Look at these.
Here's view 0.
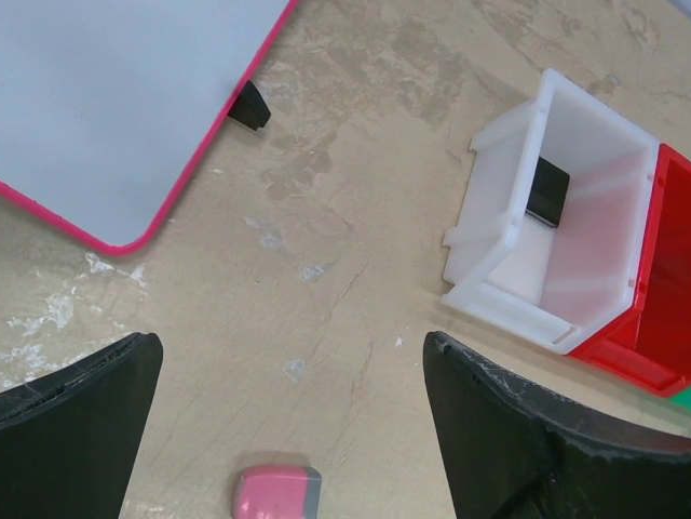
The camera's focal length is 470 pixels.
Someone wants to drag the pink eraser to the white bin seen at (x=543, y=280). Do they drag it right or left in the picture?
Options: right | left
right
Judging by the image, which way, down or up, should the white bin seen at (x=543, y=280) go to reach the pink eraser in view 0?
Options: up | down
down
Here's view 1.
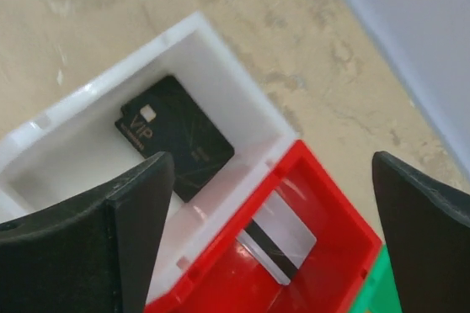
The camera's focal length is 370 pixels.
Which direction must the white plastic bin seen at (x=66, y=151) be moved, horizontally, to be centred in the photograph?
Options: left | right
right
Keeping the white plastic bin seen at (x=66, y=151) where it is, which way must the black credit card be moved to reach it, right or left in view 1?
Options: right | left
left
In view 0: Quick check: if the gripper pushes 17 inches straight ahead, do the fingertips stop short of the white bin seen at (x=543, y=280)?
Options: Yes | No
No
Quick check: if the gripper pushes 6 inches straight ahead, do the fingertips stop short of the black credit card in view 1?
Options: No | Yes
No
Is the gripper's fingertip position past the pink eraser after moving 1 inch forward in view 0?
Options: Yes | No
Yes
